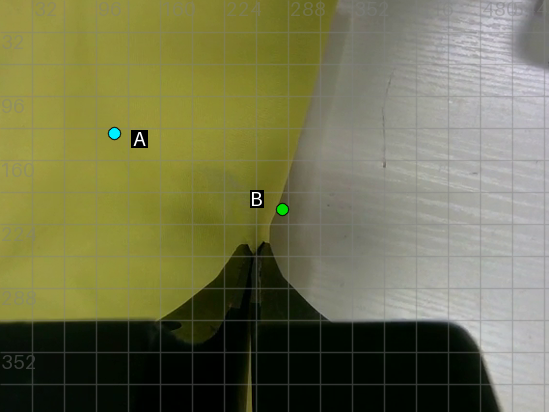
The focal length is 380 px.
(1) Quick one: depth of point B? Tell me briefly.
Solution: The range from the camera to point B is 18.7 centimeters.
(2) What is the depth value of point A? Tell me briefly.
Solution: The depth of point A is 19.5 centimeters.
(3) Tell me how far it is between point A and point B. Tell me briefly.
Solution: Taking depth into account, point A and point B are 9.6 centimeters apart.
